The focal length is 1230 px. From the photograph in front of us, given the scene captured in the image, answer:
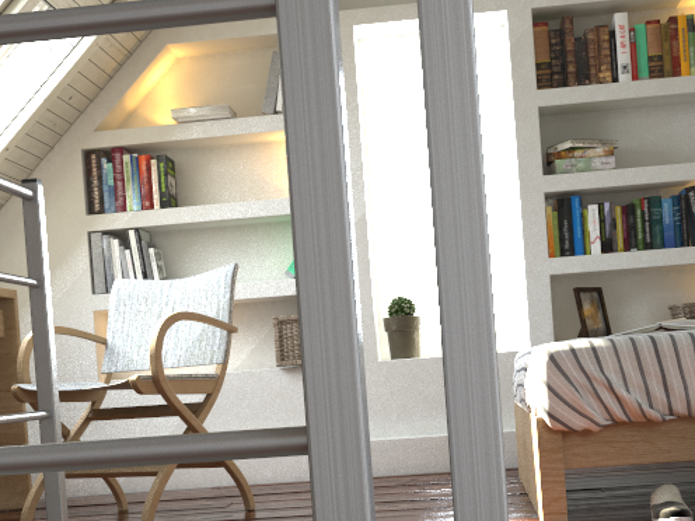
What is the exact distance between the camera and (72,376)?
497 centimetres

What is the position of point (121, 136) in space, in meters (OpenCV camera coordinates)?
(-0.91, -0.49, 5.03)

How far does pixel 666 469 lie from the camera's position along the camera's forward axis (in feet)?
13.7

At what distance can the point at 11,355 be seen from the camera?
14.8 feet

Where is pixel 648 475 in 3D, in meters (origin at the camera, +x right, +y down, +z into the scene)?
(1.00, 0.71, 4.05)

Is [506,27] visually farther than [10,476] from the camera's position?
Yes

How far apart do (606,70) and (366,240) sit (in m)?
1.14

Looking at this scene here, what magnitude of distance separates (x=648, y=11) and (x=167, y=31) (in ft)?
6.31

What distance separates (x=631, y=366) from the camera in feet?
9.59

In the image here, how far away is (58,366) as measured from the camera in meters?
4.97

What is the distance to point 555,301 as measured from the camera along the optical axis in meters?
5.01

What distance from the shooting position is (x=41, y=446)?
27.9 inches

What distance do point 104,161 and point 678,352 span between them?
2.84 metres

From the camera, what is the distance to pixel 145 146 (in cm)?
508

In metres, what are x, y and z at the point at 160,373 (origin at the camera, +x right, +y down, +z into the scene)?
(-0.54, 0.32, 3.53)

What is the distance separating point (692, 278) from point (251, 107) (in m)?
1.93

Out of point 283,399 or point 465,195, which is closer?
point 465,195

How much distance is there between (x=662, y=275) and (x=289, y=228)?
60.0 inches

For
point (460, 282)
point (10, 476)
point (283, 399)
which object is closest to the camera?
point (460, 282)

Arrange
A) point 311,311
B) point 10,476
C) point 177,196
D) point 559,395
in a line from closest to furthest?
point 311,311, point 559,395, point 10,476, point 177,196

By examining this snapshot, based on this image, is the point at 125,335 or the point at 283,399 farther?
the point at 283,399

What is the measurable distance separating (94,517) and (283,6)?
3498 mm

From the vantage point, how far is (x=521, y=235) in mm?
4865
